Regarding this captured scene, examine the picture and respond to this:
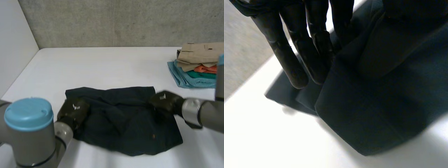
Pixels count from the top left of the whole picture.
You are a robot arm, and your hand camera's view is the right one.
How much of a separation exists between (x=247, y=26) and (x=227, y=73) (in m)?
0.22

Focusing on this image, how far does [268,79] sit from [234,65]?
0.28 m

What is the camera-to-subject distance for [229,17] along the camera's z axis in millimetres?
565

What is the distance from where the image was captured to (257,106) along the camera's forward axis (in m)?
0.37

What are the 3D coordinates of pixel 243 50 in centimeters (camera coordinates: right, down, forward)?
(-41.2, -14.9, 62.2)

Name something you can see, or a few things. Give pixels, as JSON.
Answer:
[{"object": "bare table", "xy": [276, 141]}, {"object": "garment", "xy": [386, 98]}]

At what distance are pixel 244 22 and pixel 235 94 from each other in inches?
12.32

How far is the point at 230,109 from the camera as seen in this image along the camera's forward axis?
500 millimetres

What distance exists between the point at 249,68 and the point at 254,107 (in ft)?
1.19

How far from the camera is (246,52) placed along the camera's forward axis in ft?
2.06

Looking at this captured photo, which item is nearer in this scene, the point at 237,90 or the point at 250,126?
the point at 250,126

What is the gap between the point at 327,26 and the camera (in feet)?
1.59

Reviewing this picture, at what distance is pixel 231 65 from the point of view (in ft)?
2.01

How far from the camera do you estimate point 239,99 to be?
515 mm

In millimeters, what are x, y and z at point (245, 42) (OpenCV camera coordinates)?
(-401, -186, 615)

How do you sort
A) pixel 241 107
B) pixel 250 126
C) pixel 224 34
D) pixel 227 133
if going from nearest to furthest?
pixel 250 126
pixel 227 133
pixel 241 107
pixel 224 34

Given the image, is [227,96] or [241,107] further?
[227,96]

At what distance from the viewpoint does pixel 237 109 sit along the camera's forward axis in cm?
45.5
